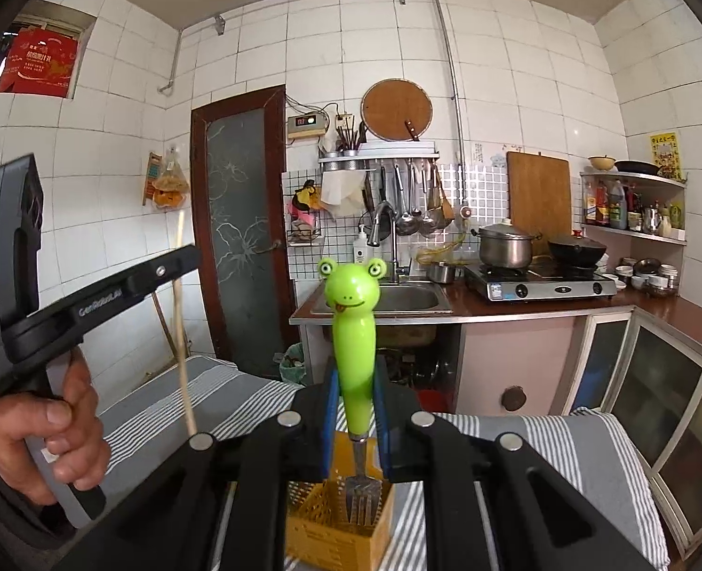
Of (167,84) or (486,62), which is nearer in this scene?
(486,62)

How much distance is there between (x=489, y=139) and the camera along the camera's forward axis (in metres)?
1.281

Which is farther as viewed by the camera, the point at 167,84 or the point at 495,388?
the point at 167,84

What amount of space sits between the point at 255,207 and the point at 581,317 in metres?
1.724

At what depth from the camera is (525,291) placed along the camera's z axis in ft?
3.164

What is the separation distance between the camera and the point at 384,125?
1.322 metres

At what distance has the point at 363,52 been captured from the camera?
1.233 metres

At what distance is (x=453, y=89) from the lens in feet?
3.978

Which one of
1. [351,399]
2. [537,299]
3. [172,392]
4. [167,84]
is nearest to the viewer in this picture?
[351,399]

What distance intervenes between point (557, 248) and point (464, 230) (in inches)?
19.51

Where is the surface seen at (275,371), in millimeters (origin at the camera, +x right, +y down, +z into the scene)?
(-490, 553, 1778)

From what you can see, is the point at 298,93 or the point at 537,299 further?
the point at 298,93

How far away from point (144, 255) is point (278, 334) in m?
0.985

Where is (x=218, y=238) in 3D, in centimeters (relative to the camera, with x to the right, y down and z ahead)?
(-81.3, -28.6, 162.8)

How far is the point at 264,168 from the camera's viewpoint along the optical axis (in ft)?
4.849

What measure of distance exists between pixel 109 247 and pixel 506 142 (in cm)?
221.9

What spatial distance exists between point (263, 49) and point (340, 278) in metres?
1.928

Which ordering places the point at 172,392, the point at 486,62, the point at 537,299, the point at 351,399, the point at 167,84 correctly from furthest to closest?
the point at 167,84 → the point at 486,62 → the point at 537,299 → the point at 172,392 → the point at 351,399

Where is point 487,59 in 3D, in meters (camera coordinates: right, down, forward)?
(0.781, -1.311, 1.149)

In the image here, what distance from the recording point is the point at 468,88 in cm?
121.9

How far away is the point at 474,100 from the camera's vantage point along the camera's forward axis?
1.233 m

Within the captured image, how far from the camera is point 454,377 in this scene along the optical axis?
105.0 cm

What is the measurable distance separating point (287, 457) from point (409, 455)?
32mm
